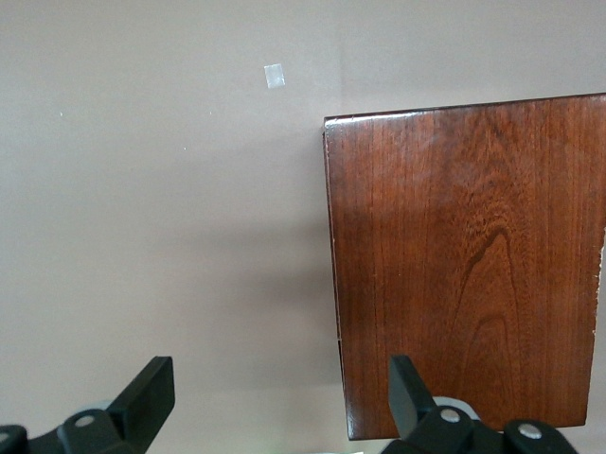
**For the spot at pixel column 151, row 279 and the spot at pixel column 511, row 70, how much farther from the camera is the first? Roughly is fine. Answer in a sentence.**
The spot at pixel column 151, row 279 sits 78 mm further back.

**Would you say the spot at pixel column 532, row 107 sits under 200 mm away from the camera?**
No.

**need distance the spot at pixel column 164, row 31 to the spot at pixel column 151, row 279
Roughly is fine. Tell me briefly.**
Roughly 365 mm.

